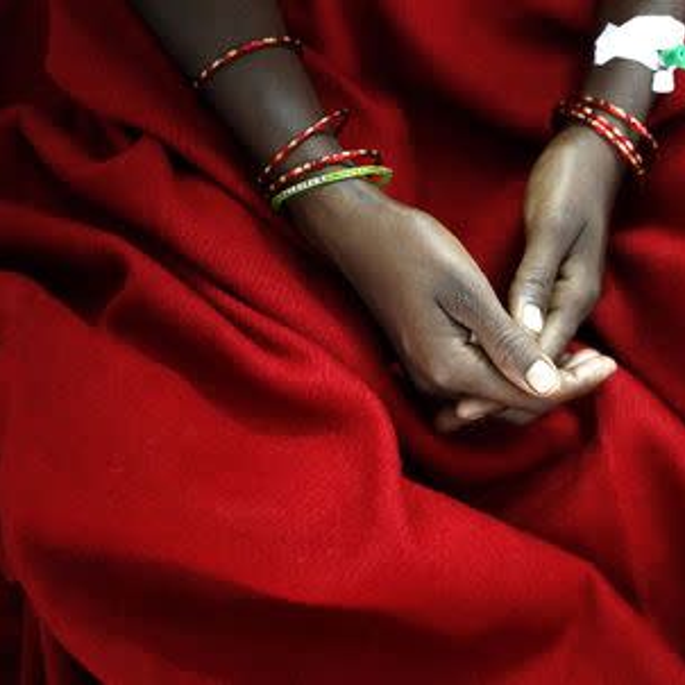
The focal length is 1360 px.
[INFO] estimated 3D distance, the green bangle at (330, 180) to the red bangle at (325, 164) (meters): 0.010
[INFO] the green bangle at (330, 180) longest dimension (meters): 0.064
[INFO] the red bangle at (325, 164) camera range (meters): 0.710
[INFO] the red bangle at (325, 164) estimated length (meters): 0.061
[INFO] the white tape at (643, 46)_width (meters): 0.041
